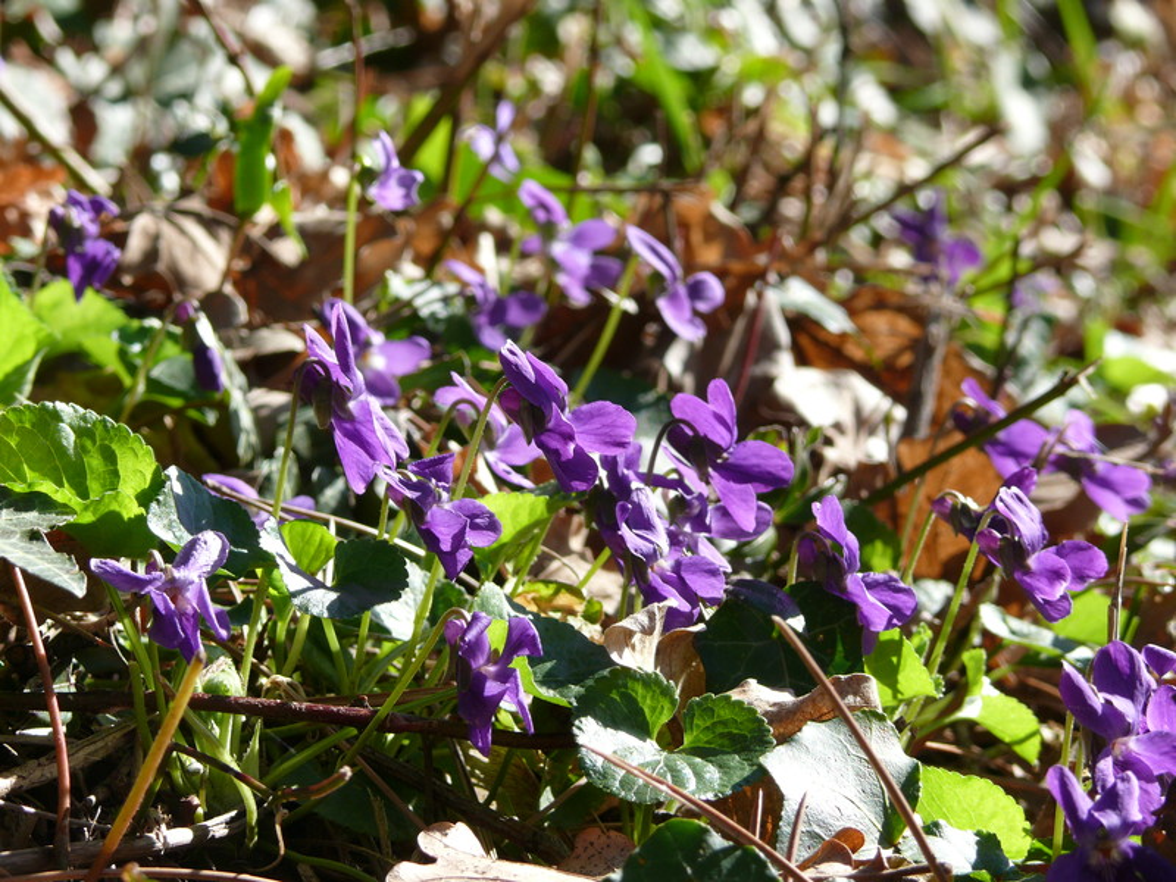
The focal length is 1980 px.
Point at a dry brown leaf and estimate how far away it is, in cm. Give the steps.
Location: (807, 704)
Opposite edges: (728, 694), (876, 694)
Size in the image = 876 - 728 = 148 px
Actual size ≈ 2.1 cm
Depth = focal length · actual size / size in the image = 1980 · 2.1 / 148 = 28.1 cm
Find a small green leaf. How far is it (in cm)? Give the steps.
Location: (640, 725)
Opposite edges: (576, 721), (771, 748)
Size in the image = √((771 - 576)² + (748 - 721)²) = 197 px
Actual size ≈ 2.6 cm
Depth = focal length · actual size / size in the image = 1980 · 2.6 / 197 = 26.1 cm
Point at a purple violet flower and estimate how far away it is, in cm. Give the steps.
Location: (349, 406)
Opposite edges: (309, 325), (375, 475)
Size in the image = √((375 - 309)² + (475 - 325)²) = 164 px
Actual size ≈ 2.1 cm
Depth = focal length · actual size / size in the image = 1980 · 2.1 / 164 = 25.4 cm
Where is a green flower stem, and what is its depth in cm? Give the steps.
Location: (945, 629)
Opposite edges: (904, 744), (990, 512)
Size in the image = √((990 - 904)² + (744 - 512)²) = 247 px
Actual size ≈ 3.8 cm
Depth = focal length · actual size / size in the image = 1980 · 3.8 / 247 = 30.5 cm
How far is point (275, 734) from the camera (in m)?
0.282
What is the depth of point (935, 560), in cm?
36.3
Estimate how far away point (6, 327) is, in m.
0.306
